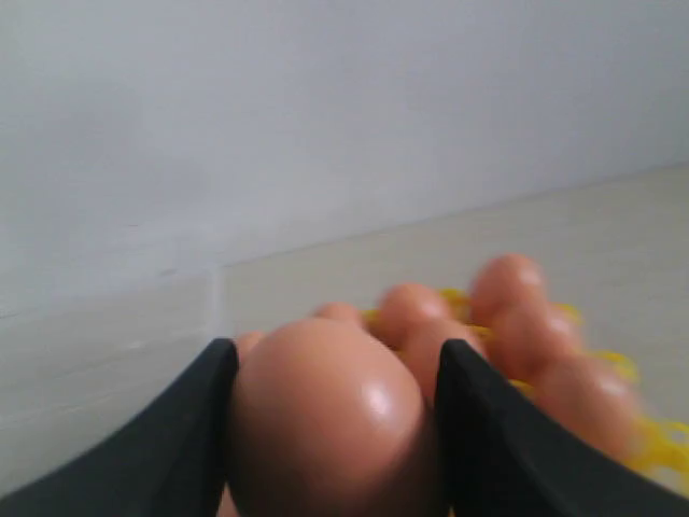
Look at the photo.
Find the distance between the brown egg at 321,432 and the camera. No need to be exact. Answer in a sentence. From where the picture was taken, the brown egg at 321,432 is about 0.09 m away.
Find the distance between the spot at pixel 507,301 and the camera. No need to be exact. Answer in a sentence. From where the picture was taken, the spot at pixel 507,301 is about 0.29 m away.
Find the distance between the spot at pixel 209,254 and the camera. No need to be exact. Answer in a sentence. From where the picture was taken, the spot at pixel 209,254 is about 0.53 m away.
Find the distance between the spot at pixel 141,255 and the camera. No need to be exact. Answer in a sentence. From where the picture was taken, the spot at pixel 141,255 is about 0.52 m away.
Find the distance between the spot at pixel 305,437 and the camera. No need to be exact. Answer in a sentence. From where the picture was taken, the spot at pixel 305,437 is about 0.09 m away.
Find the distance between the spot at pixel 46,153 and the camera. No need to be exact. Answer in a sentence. From where the picture was taken, the spot at pixel 46,153 is about 0.47 m away.
